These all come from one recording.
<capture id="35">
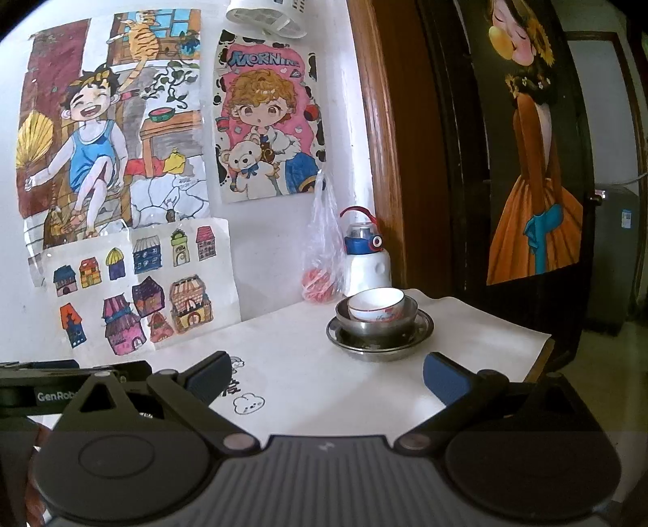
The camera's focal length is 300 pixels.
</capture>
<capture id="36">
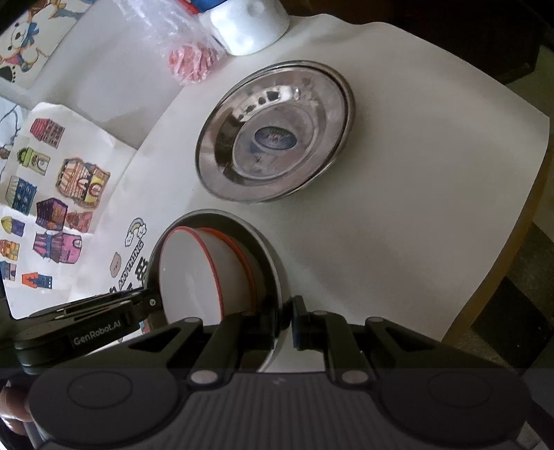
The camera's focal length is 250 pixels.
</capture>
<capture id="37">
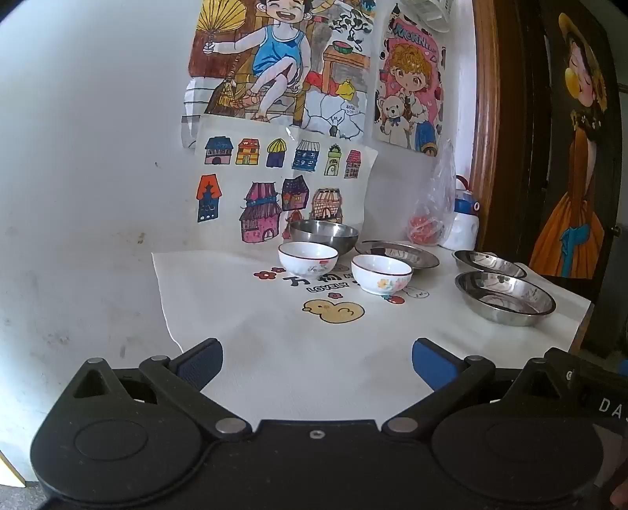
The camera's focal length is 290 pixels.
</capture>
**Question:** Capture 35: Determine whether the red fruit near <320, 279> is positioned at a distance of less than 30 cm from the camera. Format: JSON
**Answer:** {"estimate": false}

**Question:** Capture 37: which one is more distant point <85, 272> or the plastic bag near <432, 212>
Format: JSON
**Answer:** {"estimate": "plastic bag near <432, 212>"}

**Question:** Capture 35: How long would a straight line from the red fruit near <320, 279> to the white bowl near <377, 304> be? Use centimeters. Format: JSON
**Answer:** {"estimate_cm": 19.0}

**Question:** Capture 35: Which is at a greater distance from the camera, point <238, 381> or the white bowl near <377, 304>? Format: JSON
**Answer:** {"estimate": "white bowl near <377, 304>"}

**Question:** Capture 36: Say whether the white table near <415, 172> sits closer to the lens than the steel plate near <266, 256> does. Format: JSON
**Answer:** {"estimate": false}

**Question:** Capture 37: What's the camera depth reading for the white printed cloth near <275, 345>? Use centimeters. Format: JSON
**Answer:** {"estimate_cm": 25.7}

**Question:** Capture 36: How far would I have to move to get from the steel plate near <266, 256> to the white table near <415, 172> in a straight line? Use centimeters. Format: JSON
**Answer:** {"estimate_cm": 13.6}

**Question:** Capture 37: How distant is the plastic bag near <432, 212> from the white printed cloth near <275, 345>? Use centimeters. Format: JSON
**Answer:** {"estimate_cm": 55.6}

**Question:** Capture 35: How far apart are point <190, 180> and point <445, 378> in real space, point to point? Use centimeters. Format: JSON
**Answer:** {"estimate_cm": 53.3}

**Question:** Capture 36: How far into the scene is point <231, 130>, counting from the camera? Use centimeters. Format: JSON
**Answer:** {"estimate_cm": 25.3}

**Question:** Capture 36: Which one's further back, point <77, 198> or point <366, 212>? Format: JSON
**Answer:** {"estimate": "point <77, 198>"}

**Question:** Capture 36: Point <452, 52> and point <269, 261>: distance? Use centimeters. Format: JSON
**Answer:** {"estimate_cm": 29.6}

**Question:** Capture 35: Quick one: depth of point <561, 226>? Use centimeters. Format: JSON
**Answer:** {"estimate_cm": 86.8}

